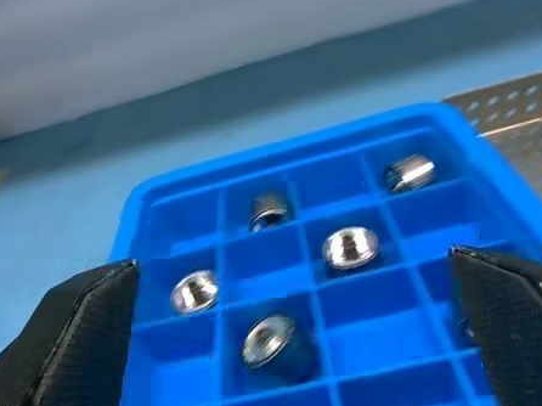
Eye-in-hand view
Tell me how far into the scene the point at x=303, y=381 sits, measured from the camera. Answer: Approximately 0.233m
Tell me how far into the scene the point at x=322, y=265 sits, measured from the camera. Answer: Approximately 0.290m
Tell me how far into the scene the point at x=122, y=265 sits, measured from the camera. Answer: Approximately 0.095m
Tell me how far into the scene the point at x=319, y=230 sits, measured from the camera. Answer: Approximately 0.293m
Tell me how far into the scene the point at x=315, y=235 sits, measured from the camera. Answer: Approximately 0.294m
Tell me how far into the scene the point at x=321, y=316 sits, measured from the camera. Answer: Approximately 0.241m
Determine the distance from the point at x=322, y=265 to the point at x=122, y=265. Answer: Approximately 0.206m
